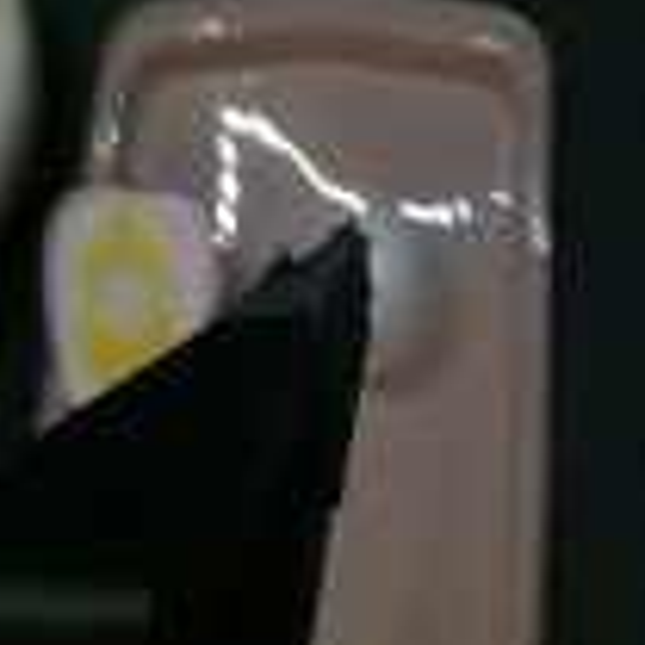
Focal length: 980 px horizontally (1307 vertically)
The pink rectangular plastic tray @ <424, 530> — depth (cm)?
It's roughly 31.3 cm from the lens.
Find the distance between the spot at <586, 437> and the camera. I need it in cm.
30.4 cm or so.
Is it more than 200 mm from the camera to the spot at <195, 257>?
Yes.
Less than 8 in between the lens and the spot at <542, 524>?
No.
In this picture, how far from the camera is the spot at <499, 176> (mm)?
I'd estimate 324 mm.
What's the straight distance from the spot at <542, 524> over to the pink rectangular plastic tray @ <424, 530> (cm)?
Roughly 3.7 cm in a straight line.
